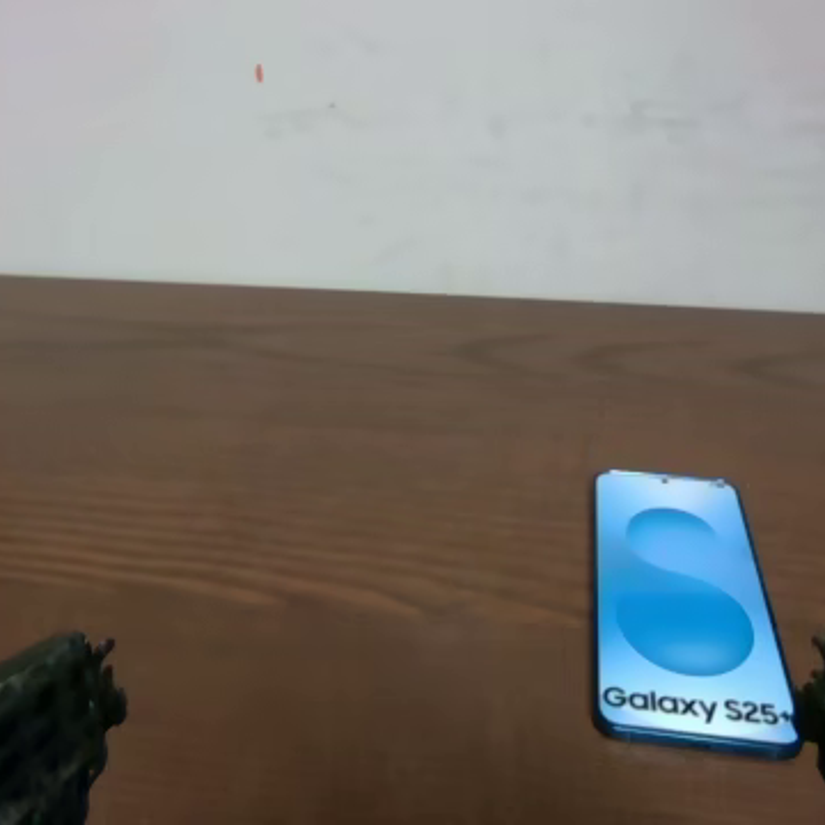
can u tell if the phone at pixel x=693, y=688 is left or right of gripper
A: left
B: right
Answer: B: right
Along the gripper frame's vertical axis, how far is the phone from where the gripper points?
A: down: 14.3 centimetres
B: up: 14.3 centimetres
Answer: A: down: 14.3 centimetres
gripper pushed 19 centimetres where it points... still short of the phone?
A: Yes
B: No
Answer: B: No
